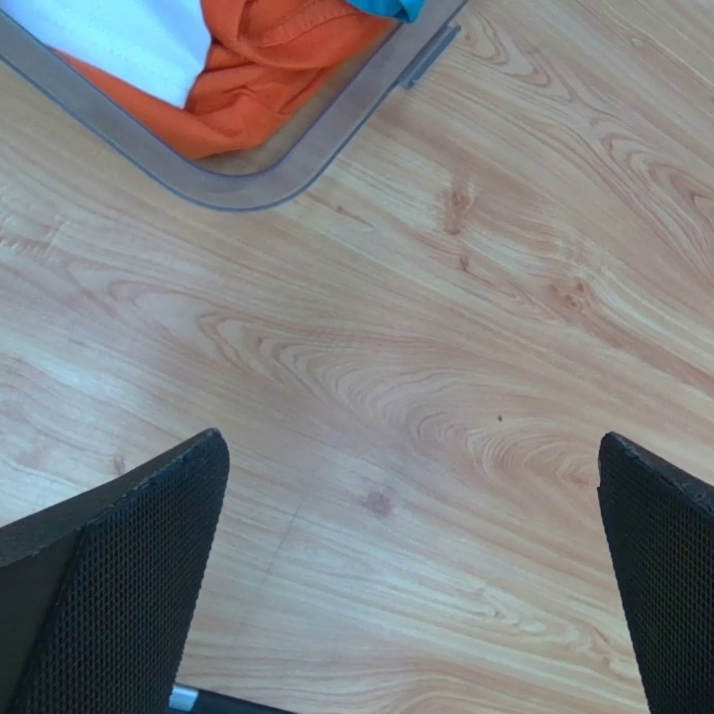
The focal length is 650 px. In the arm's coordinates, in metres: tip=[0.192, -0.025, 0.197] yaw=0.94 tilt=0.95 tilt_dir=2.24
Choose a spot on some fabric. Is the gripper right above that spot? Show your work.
Fabric: pixel (143, 38)
Spot straight below the gripper: (282, 408)
Offset right in the picture ≈ -0.066 m
Offset up in the picture ≈ 0.150 m
Picture right, in the arm's axes = (cos(yaw), sin(yaw)) = (cos(0.94), sin(0.94)) = (0.590, 0.808)
Picture up, in the arm's axes = (-sin(yaw), cos(yaw)) = (-0.808, 0.590)
Move = offset right × picture right + offset up × picture up = -0.066 × (0.590, 0.808) + 0.150 × (-0.808, 0.590) = (-0.160, 0.035) m
Goal = tip + move = (0.192, -0.025) + (-0.160, 0.035) = (0.032, 0.010) m
Length of the move = √((-0.160)² + 0.035²) = 0.164 m
Lined up (within 0.02 m)? 0.164 ≥ 0.02, so no
